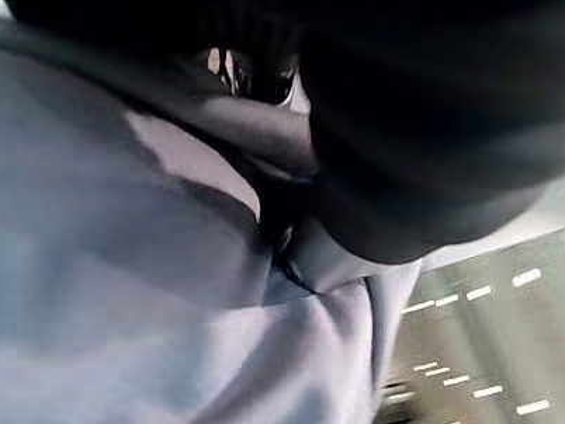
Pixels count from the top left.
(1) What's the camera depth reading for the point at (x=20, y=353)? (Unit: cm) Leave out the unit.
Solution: 5.9
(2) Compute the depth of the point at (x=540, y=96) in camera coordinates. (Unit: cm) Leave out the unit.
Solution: 5.2
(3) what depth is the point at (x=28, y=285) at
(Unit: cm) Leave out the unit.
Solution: 6.3
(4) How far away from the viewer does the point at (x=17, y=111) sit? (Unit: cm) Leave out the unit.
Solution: 7.4
